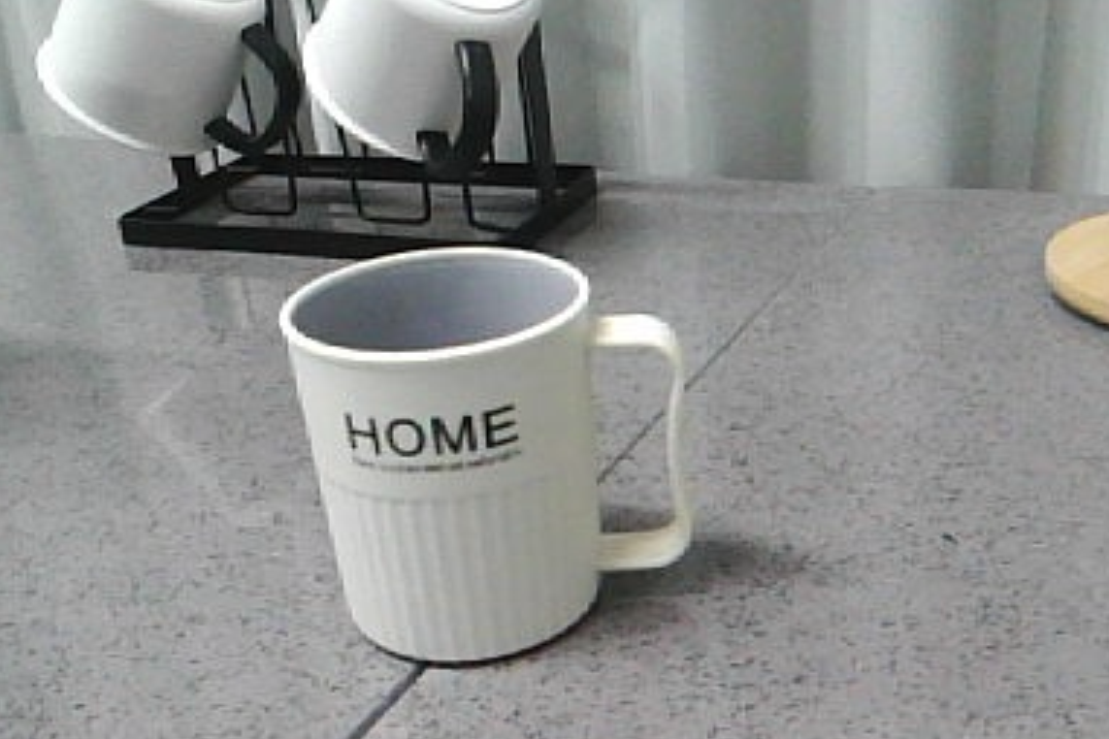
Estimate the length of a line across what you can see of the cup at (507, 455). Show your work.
Actual span ≈ 11.5 cm
Edge pixels: (459, 248), (550, 636)
Span in pixels = √((550 - 459)² + (636 - 248)²) = 399 px
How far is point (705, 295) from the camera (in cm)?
64.2
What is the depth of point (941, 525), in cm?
45.4
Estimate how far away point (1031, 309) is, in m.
0.604
